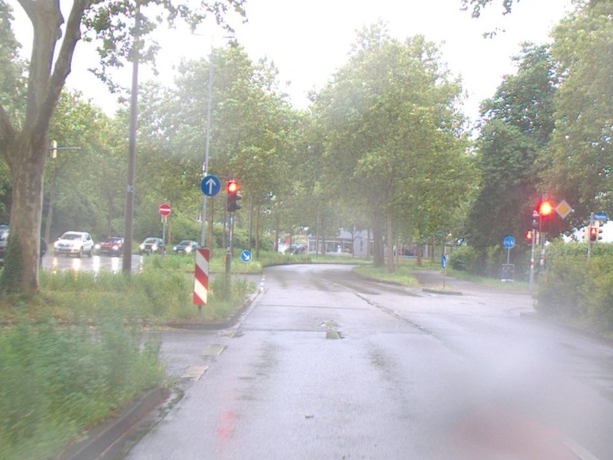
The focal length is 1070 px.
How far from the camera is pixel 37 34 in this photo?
21324mm

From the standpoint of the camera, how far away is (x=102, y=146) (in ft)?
263

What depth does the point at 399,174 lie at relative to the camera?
70134 millimetres

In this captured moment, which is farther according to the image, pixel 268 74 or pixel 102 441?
pixel 268 74

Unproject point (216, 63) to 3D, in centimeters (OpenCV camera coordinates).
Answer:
(-530, -943, 6438)

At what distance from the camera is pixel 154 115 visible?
64.4 meters

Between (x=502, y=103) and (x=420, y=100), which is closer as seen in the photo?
(x=420, y=100)

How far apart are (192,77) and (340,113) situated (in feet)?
30.9

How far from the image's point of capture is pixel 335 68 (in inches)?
2506

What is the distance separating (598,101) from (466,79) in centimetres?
1404

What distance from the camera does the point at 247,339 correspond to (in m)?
20.1

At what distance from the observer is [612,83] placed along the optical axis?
2141 inches

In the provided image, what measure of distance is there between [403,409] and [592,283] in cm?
1505

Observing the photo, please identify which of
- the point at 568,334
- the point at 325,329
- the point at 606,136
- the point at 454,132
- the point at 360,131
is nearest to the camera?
the point at 325,329

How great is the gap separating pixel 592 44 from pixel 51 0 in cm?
3734

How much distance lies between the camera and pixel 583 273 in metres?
25.5

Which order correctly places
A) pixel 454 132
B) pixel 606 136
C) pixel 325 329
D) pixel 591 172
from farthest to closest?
pixel 454 132, pixel 591 172, pixel 606 136, pixel 325 329

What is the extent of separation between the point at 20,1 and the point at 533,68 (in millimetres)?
52314

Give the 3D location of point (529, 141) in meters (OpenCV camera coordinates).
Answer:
(13.81, -5.22, 65.76)

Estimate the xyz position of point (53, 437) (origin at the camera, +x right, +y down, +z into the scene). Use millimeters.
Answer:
(-1639, 1286, 7106)

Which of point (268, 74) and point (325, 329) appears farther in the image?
point (268, 74)

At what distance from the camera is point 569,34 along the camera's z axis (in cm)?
5907

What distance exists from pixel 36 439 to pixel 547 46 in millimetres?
66906
